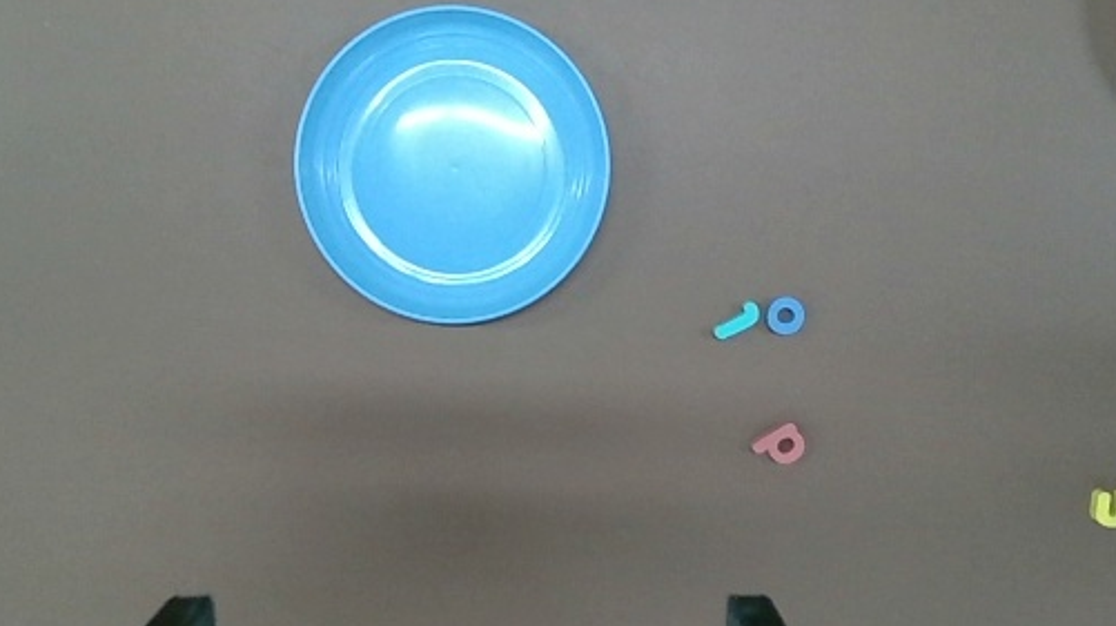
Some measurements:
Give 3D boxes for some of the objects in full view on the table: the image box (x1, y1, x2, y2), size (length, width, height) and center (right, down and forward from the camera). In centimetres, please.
- blue plate: [294, 7, 610, 323]; [19.4, 19.3, 1.7]; [-6.7, -9.3, 54.9] cm

